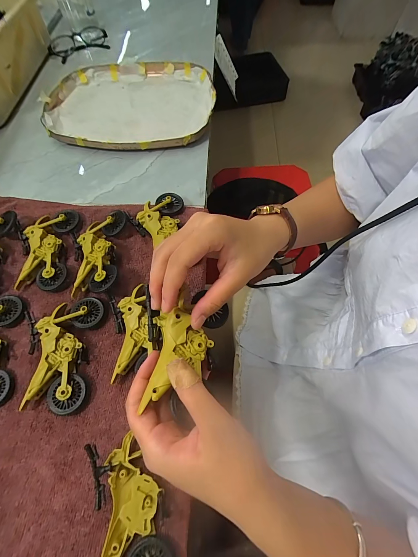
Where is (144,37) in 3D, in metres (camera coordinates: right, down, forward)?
(-0.161, -0.601, 0.654)

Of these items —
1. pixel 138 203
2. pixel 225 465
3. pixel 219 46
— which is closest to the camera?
pixel 225 465

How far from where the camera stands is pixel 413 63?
1.583 metres

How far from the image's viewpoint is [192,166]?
0.430 m

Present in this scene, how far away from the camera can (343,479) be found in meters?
0.313

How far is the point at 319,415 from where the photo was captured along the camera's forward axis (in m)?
0.324

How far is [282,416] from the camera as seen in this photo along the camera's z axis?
1.208 ft

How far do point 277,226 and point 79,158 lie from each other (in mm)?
364

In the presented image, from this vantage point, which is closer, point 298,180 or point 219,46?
point 219,46

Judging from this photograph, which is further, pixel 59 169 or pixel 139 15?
pixel 139 15

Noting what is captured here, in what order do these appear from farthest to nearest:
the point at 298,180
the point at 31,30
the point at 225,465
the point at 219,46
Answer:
the point at 298,180
the point at 219,46
the point at 31,30
the point at 225,465

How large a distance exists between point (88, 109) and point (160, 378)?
506 millimetres

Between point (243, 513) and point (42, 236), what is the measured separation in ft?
1.146

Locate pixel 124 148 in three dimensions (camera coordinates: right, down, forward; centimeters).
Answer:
(-13.6, -21.0, 42.5)

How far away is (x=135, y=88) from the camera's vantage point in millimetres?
515

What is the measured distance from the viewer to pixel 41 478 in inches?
9.18

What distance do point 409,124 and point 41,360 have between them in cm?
39.7

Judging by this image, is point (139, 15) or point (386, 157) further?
point (139, 15)

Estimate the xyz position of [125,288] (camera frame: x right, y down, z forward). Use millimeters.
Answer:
(-101, 13, 320)

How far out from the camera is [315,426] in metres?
0.327

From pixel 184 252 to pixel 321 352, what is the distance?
0.246 meters

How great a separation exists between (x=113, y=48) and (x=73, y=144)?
13.28 inches

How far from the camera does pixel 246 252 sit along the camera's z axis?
0.214 meters
